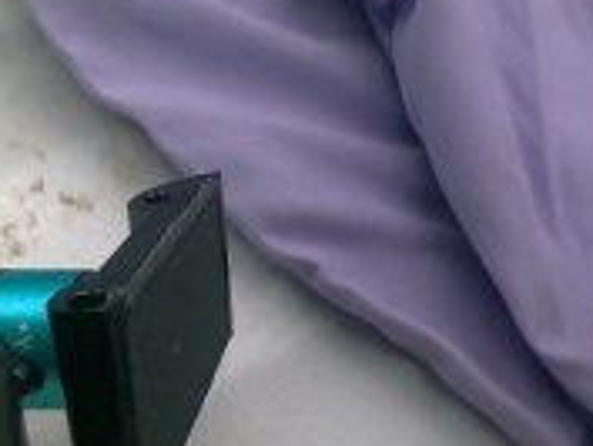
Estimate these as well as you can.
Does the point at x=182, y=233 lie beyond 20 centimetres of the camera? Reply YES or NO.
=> NO
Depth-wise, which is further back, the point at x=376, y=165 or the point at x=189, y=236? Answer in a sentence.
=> Between the point at x=376, y=165 and the point at x=189, y=236, the greater distance from the camera belongs to the point at x=376, y=165.
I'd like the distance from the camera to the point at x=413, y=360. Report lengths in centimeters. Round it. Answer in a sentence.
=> The point at x=413, y=360 sits 11 centimetres from the camera.
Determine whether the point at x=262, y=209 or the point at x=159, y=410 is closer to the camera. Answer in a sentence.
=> In this photo, of the point at x=262, y=209 and the point at x=159, y=410, the one closer to the camera is the point at x=159, y=410.
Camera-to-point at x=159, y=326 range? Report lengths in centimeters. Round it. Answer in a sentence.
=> The depth of the point at x=159, y=326 is 7 centimetres.
